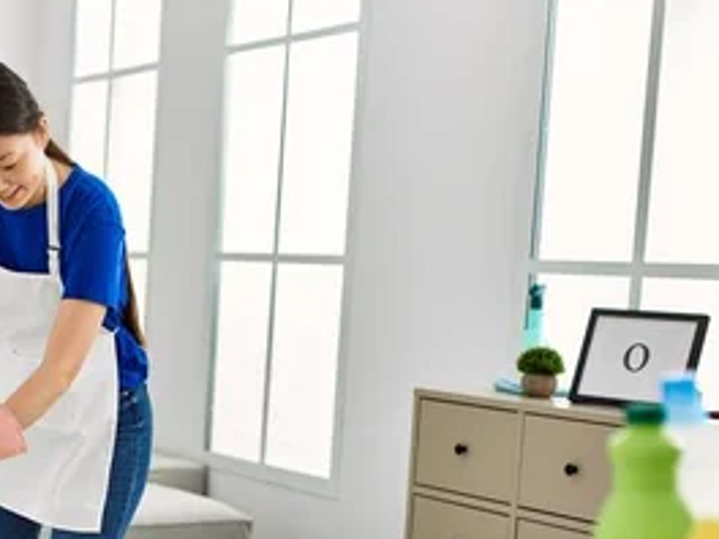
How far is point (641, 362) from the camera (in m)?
3.912
